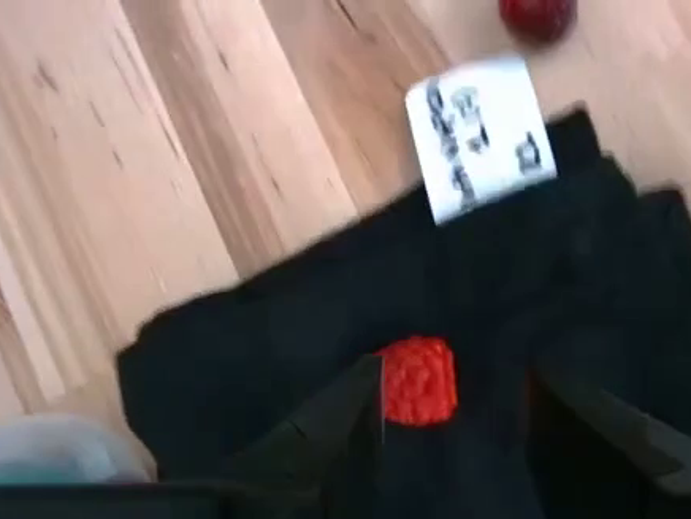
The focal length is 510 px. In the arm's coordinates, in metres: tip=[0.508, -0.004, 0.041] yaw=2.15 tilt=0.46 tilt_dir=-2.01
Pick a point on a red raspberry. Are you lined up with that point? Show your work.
Red raspberry: at (420, 391)
Where the gripper would land: (474, 361)
Gap right in the picture ≈ -0.013 m
Gap up in the picture ≈ -0.007 m
Picture right, in the arm's axes = (cos(yaw), sin(yaw)) = (cos(2.15), sin(2.15)) = (-0.547, 0.837)
Picture up, in the arm's axes = (-sin(yaw), cos(yaw)) = (-0.837, -0.547)
Move = gap right × picture right + gap up × picture up = -0.013 × (-0.547, 0.837) + (-0.007) × (-0.837, -0.547) = (0.013, -0.007) m
Target = tip + move = (0.508, -0.004) + (0.013, -0.007) = (0.521, -0.011) m
Length of the move = √(0.013² + (-0.007)²) = 0.015 m
Lined up (within 0.02 m)? 0.015 < 0.02, so yes
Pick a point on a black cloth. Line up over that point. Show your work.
Black cloth: at (565, 283)
Where the gripper would land: (474, 361)
Gap right in the picture ≈ 0.023 m
Gap up in the picture ≈ 0.021 m
Picture right, in the arm's axes = (cos(yaw), sin(yaw)) = (cos(2.15), sin(2.15)) = (-0.547, 0.837)
Picture up, in the arm's axes = (-sin(yaw), cos(yaw)) = (-0.837, -0.547)
Move = gap right × picture right + gap up × picture up = 0.023 × (-0.547, 0.837) + 0.021 × (-0.837, -0.547) = (-0.030, 0.008) m
Target = tip + move = (0.508, -0.004) + (-0.030, 0.008) = (0.478, 0.004) m
Length of the move = √((-0.030)² + 0.008²) = 0.031 m
Already lined up (within 0.02 m)? 0.031 ≥ 0.02, so no
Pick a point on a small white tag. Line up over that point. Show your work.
Small white tag: at (484, 149)
Where the gripper would land: (474, 361)
Gap right in the picture ≈ 0.002 m
Gap up in the picture ≈ 0.057 m
Picture right, in the arm's axes = (cos(yaw), sin(yaw)) = (cos(2.15), sin(2.15)) = (-0.547, 0.837)
Picture up, in the arm's axes = (-sin(yaw), cos(yaw)) = (-0.837, -0.547)
Move = gap right × picture right + gap up × picture up = 0.002 × (-0.547, 0.837) + 0.057 × (-0.837, -0.547) = (-0.049, -0.030) m
Target = tip + move = (0.508, -0.004) + (-0.049, -0.030) = (0.459, -0.034) m
Length of the move = √((-0.049)² + (-0.030)²) = 0.057 m
Already lined up (within 0.02 m)? 0.057 ≥ 0.02, so no
